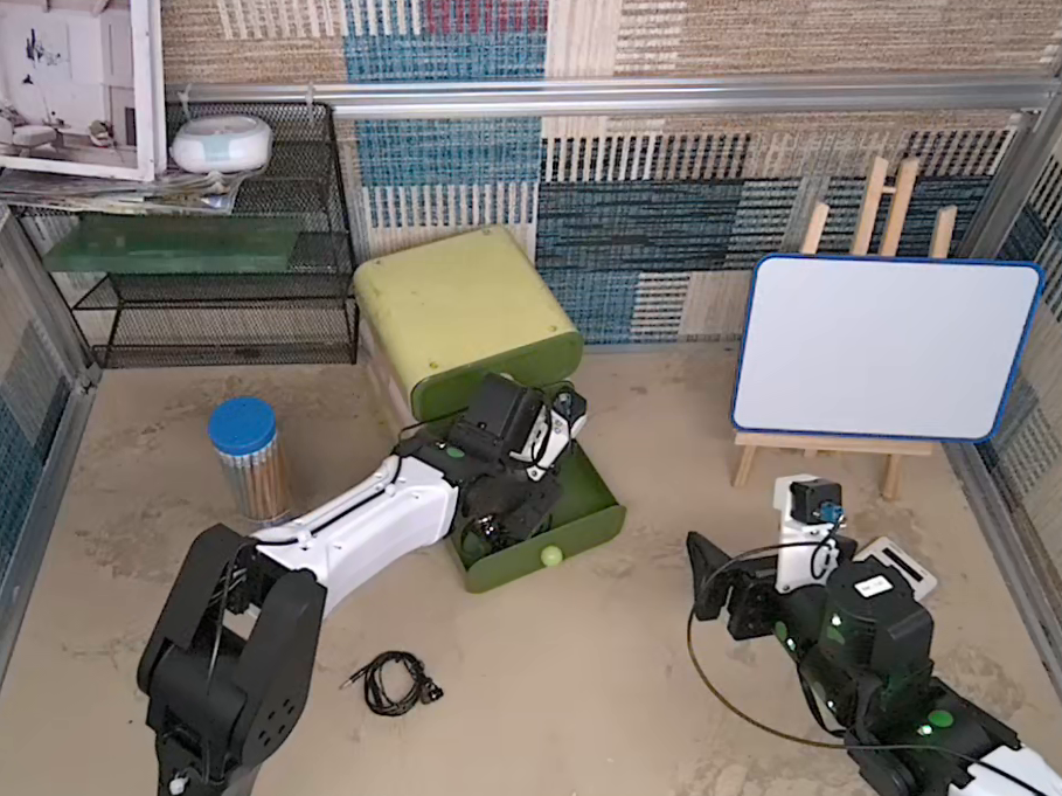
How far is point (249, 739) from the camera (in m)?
0.528
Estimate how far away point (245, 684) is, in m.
0.532
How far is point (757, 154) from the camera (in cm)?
104.9
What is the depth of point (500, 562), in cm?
95.9
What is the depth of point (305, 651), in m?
0.544
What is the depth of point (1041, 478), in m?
1.044
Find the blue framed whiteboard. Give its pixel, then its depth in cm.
(830, 345), 98.0 cm
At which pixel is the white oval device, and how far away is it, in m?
(210, 143), 0.882 m
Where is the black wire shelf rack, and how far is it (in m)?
(248, 283), 1.171 m
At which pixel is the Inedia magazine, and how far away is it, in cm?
(51, 96), 82.3 cm
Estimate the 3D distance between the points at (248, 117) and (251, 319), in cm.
33.3
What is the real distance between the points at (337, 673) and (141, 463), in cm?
40.5
